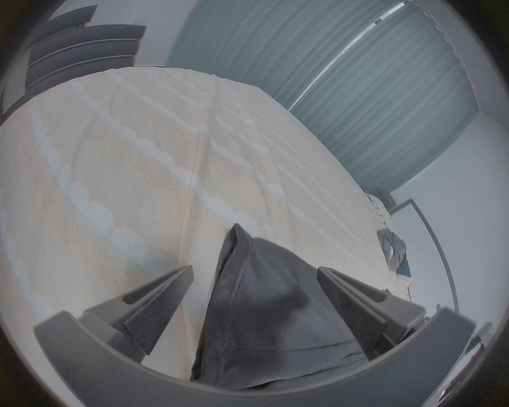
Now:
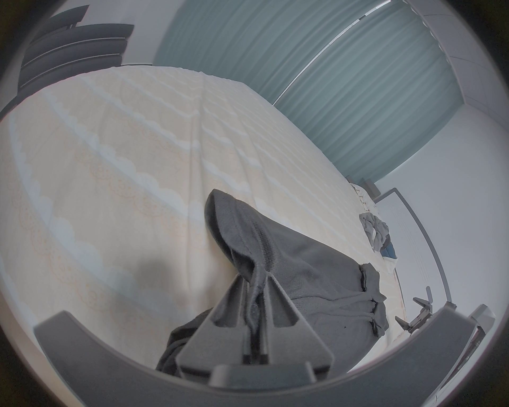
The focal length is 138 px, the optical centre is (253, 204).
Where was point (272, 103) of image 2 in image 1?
[288, 109]
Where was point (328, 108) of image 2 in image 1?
[345, 115]
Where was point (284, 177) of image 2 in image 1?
[308, 203]
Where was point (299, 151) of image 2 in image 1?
[319, 163]
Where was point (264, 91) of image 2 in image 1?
[279, 96]
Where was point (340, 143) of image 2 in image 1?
[357, 151]
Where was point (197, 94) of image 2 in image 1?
[207, 100]
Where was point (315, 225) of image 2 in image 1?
[340, 261]
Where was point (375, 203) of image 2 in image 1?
[391, 214]
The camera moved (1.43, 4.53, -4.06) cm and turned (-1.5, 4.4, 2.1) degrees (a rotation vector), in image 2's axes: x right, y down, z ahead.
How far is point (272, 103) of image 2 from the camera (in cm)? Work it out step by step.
In image 1: (288, 109)
Lens distortion: too large to triangulate
Estimated depth: about 123.5 cm
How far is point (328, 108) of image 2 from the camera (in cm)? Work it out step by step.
In image 1: (345, 115)
Lens distortion: too large to triangulate
Estimated depth: about 114.0 cm
